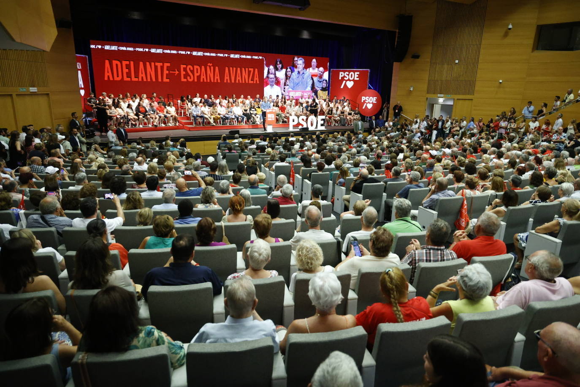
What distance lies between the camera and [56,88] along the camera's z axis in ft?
38.2

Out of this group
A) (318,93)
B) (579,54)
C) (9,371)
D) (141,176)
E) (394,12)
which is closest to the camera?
(9,371)

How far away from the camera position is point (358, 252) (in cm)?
314

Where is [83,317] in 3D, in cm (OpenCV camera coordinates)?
(-141, 85, 244)

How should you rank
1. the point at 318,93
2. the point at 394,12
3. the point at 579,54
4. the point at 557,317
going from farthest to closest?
the point at 318,93, the point at 394,12, the point at 579,54, the point at 557,317

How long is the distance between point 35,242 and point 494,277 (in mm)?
3907

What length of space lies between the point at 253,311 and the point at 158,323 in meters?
0.76

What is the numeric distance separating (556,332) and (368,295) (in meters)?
1.34

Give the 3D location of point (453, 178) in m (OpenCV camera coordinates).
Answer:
(2.85, -0.27, 6.23)

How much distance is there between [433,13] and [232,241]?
1714 cm

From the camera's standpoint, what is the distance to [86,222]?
12.0ft

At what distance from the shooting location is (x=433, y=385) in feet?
4.79

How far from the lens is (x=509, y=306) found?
2170 mm

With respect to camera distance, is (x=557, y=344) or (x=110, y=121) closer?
(x=557, y=344)

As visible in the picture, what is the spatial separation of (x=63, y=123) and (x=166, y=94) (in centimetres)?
538

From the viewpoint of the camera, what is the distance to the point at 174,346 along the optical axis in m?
2.01

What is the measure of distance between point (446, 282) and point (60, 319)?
8.12 ft

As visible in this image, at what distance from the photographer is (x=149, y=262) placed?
301 centimetres

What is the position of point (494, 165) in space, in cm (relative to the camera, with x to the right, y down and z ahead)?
(415, -56, 725)

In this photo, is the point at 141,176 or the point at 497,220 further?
the point at 141,176

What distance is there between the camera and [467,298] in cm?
230

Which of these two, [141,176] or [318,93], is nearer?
[141,176]

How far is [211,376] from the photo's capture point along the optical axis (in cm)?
180
